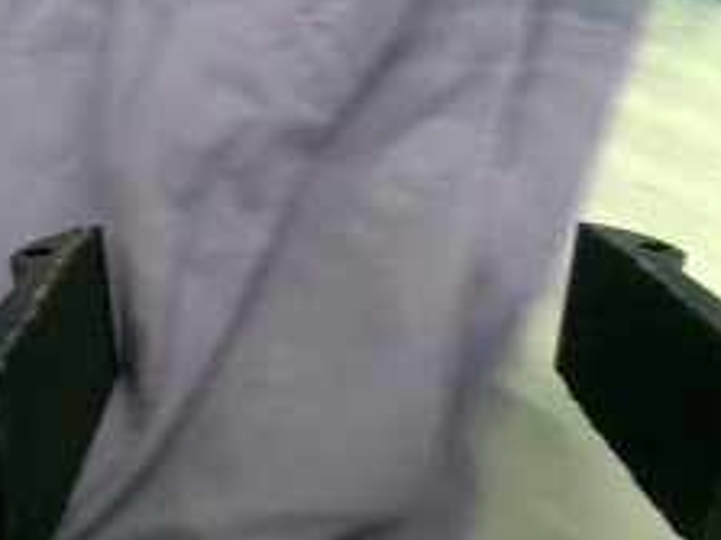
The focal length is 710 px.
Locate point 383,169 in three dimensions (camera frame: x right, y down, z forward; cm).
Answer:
(0.3, -1.6, 11.4)

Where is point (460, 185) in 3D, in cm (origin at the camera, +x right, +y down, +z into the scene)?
(1.7, -1.5, 12.7)

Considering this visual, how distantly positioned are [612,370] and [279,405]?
0.137ft

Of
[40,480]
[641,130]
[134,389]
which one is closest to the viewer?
[40,480]

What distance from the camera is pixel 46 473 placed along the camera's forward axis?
0.226ft

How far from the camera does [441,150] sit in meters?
0.131

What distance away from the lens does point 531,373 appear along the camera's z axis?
0.112 meters

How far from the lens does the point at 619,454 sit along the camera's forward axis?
92mm

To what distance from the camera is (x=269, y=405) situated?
0.295ft

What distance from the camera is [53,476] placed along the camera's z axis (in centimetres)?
7.1

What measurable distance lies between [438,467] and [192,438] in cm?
3.7

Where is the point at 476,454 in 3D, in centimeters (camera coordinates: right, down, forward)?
(1.7, 2.8, 10.6)

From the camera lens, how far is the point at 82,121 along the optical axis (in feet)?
0.353

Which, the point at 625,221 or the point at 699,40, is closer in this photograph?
the point at 625,221

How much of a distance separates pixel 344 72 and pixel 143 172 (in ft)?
0.149

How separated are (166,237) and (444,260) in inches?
1.64

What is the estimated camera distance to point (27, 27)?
11.9cm

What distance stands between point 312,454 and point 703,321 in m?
0.051

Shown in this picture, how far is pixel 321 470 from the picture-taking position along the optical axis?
97mm

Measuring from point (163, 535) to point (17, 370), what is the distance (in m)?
0.032

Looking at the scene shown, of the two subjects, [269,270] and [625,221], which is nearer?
[269,270]

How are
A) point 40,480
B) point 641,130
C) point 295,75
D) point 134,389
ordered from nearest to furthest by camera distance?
1. point 40,480
2. point 134,389
3. point 295,75
4. point 641,130

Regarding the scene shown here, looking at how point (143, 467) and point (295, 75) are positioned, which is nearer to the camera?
point (143, 467)
